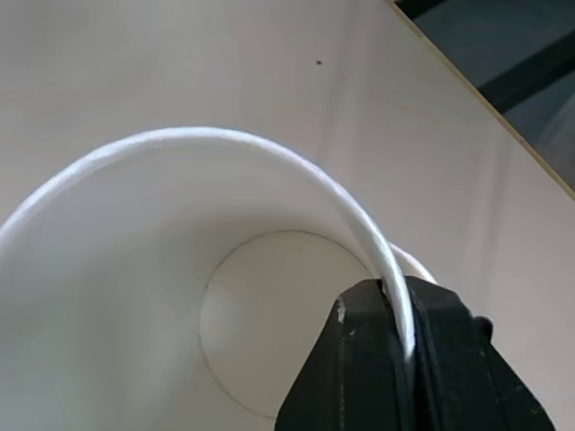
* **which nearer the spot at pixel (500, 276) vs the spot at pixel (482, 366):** the spot at pixel (482, 366)
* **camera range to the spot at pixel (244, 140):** 8.2cm
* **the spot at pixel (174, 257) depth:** 13.9cm
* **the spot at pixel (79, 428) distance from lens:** 11.3cm
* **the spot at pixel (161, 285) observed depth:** 14.2cm
